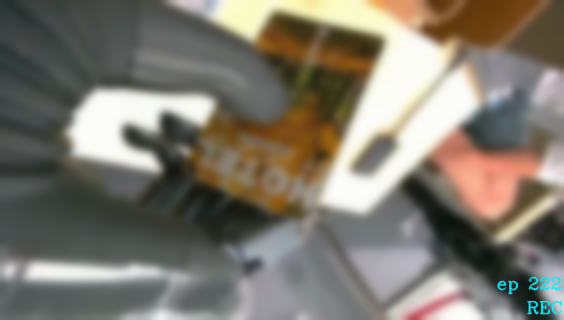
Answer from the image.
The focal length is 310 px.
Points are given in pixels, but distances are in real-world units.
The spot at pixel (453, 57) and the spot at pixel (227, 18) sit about 0.4m from each other.
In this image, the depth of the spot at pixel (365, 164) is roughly 0.5m.
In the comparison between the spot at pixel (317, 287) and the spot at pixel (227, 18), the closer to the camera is the spot at pixel (227, 18).
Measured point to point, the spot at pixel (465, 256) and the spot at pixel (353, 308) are 0.9m apart.
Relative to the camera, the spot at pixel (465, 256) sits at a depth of 1.8m.
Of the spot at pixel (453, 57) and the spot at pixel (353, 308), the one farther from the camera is the spot at pixel (353, 308).
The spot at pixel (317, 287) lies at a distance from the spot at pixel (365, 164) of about 1.0m.
